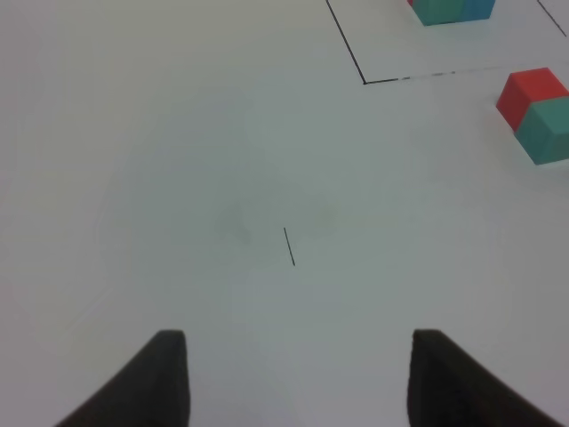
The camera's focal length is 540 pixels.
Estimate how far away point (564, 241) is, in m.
0.42
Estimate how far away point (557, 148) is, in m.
0.46
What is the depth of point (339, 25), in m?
0.59
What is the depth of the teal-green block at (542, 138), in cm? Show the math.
True size ~ 5.3 cm
Endpoints: (542, 101), (542, 163)
Size in the image = 163 - 101 = 62 px
Depth = focal length * true size / size in the image = 540 * 5.3 / 62 = 46.2 cm
